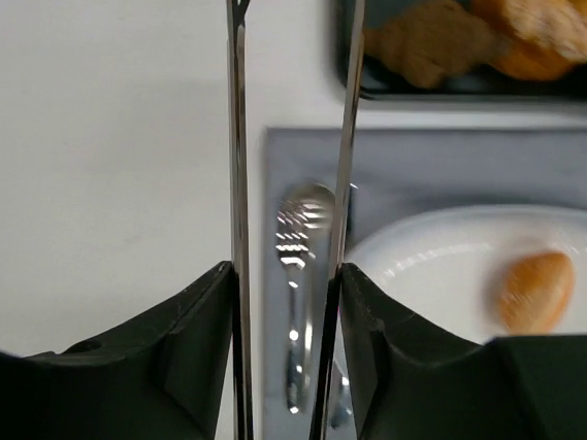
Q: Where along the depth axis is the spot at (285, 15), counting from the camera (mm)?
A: 374 mm
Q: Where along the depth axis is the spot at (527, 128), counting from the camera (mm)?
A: 370 mm
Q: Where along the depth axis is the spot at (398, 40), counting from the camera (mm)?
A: 335 mm
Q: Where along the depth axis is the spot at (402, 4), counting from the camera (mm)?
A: 374 mm
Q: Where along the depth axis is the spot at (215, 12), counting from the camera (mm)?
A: 374 mm
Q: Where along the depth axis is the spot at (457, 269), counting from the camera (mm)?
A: 363 mm
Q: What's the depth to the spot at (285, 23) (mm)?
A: 374 mm
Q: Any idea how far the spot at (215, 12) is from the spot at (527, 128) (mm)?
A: 309 mm
